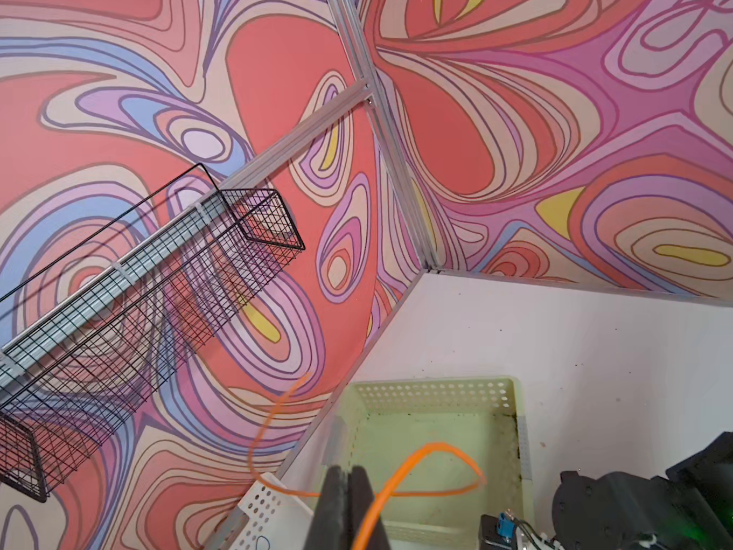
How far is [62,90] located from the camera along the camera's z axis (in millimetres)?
435

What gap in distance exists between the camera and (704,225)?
606mm

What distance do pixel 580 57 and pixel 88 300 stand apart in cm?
74.6

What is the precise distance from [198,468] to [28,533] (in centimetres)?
21.9

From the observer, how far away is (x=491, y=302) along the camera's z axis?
798mm

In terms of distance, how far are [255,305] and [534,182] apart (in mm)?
570

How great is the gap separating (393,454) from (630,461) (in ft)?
1.076

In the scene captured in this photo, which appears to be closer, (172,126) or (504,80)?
(172,126)

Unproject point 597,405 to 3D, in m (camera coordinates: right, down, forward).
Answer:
(0.343, 0.184, 0.559)

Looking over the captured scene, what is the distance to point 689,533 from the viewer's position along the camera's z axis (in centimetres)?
26.1

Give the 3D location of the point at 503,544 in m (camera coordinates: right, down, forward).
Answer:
(0.125, 0.231, 0.334)

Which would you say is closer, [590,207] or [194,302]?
[194,302]

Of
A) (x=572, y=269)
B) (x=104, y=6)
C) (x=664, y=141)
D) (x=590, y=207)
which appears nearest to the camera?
(x=104, y=6)

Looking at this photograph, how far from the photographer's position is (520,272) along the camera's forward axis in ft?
2.872

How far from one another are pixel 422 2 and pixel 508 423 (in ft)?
2.181

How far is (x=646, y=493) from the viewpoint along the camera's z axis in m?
0.272

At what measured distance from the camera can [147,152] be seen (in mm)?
509

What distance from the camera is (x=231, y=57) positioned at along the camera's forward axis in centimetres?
58.1

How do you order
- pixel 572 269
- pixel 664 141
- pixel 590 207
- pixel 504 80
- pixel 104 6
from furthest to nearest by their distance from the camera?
pixel 572 269
pixel 590 207
pixel 504 80
pixel 664 141
pixel 104 6

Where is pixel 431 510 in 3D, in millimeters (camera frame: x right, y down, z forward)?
(93, 324, 528)

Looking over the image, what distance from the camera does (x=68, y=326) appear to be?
1.362 ft

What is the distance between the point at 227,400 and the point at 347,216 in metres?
0.426
